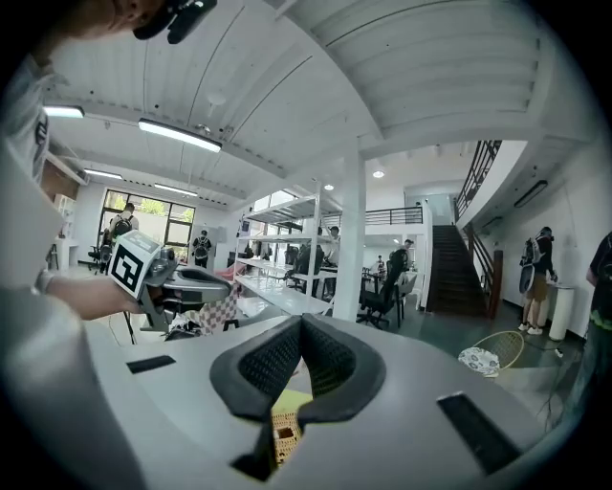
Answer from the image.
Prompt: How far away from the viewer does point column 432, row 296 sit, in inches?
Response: around 87.2 in

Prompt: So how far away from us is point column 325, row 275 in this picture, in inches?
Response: around 63.6 in

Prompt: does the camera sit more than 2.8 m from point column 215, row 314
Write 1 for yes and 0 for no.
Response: 0

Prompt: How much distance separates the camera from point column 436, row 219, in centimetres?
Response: around 529.3 cm

